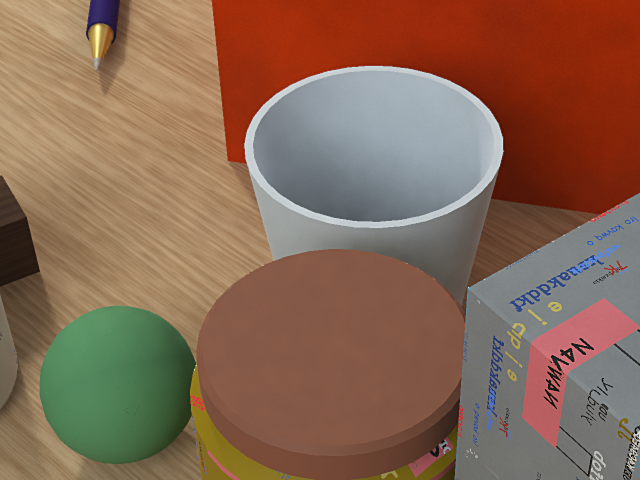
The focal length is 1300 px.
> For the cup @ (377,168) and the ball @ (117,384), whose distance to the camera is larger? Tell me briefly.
The cup.
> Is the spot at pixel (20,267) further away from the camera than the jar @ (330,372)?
Yes
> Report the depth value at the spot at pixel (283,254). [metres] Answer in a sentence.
That's 0.462 m.
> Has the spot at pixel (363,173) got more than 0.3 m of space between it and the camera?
Yes
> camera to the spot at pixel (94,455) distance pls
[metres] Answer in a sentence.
I'd estimate 0.455 m.
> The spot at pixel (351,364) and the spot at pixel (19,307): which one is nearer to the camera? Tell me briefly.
Looks like the spot at pixel (351,364).
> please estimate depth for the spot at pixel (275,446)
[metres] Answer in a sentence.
It's roughly 0.356 m from the lens.
